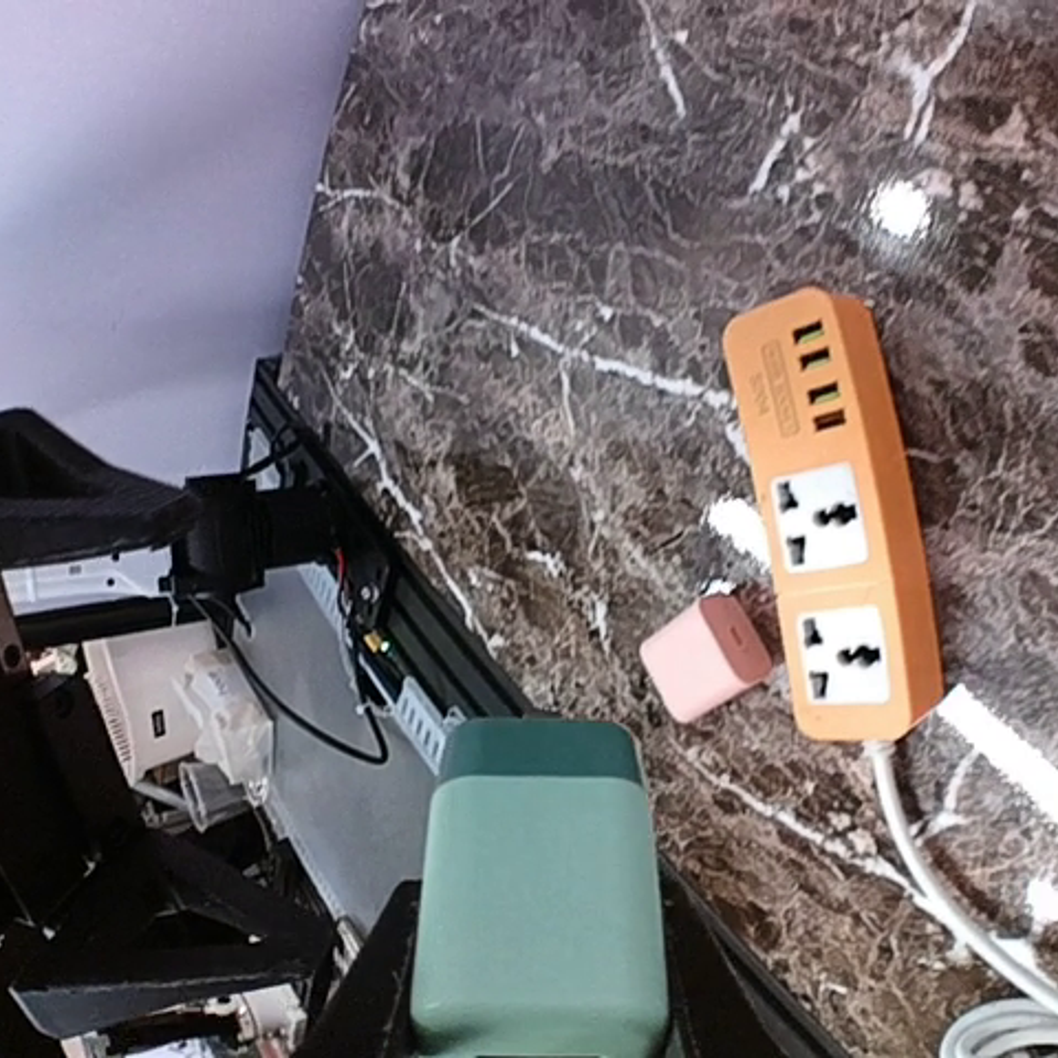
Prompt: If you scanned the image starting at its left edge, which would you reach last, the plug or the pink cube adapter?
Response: the pink cube adapter

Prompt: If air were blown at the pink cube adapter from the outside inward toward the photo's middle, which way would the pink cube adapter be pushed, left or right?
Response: left

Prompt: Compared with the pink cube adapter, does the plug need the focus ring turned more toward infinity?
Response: no

